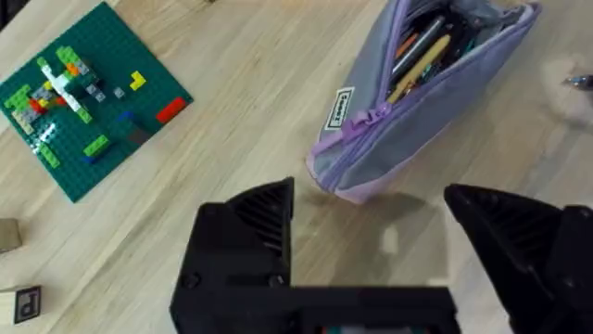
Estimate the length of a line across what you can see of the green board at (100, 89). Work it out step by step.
Real size ≈ 15.9 cm
Endpoints: (31, 149), (147, 49)
Size in pixels = √((147 − 31)² + (149 − 49)²) = 153 px
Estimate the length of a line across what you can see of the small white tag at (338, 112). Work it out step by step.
Real size ≈ 3.8 cm
Endpoints: (332, 129), (347, 88)
Size in pixels = √((347 − 332)² + (129 − 88)²) = 44 px
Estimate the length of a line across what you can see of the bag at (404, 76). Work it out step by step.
Real size ≈ 9.6 cm
Endpoints: (364, 45), (455, 115)
Size in pixels = √((455 − 364)² + (115 − 45)²) = 115 px
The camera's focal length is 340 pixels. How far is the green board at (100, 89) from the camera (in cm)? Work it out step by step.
Depth = focal length × real size / size in pixels = 340 × 15.9 / 153 = 35.3 cm
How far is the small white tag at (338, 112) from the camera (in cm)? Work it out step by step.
Depth = focal length × real size / size in pixels = 340 × 3.8 / 44 = 29.4 cm
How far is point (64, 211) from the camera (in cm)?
34.2
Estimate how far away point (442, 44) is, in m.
0.324
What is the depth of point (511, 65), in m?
0.348
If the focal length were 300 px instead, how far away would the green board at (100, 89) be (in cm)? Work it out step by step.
Depth = focal length × real size / size in pixels = 300 × 15.9 / 153 = 31.2 cm
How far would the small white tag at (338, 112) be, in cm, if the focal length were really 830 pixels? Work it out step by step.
Depth = focal length × real size / size in pixels = 830 × 3.8 / 44 = 71.7 cm
